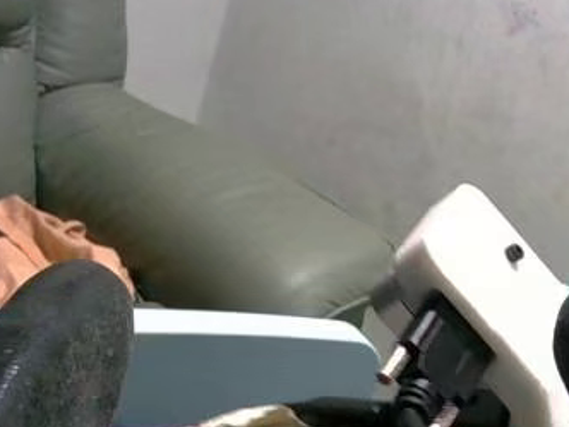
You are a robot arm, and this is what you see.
camera to the point at (365,138) distance pls
(in cm) Roughly is fine. Tell me briefly. 120 centimetres from the camera.
So how far is the point at (19,302) from the point at (455,36) in cm? Roughly is fine. Tell me briefly. Roughly 108 centimetres in a straight line.
camera to the point at (401,103) distance pls
(in cm) Roughly is fine. Answer in a sentence. Its depth is about 115 centimetres.
Which object, the point at (9,307) or the point at (455,36), has more distance to the camera? Answer in a sentence. I'd go with the point at (455,36).
Please identify which of the point at (53,50) and the point at (105,297) is nearest the camera. Tell me briefly. Closer: the point at (105,297)
What's the camera's distance to the point at (19,302) in cm? Roughly is fine. Tell me briefly. Roughly 8 centimetres from the viewpoint.
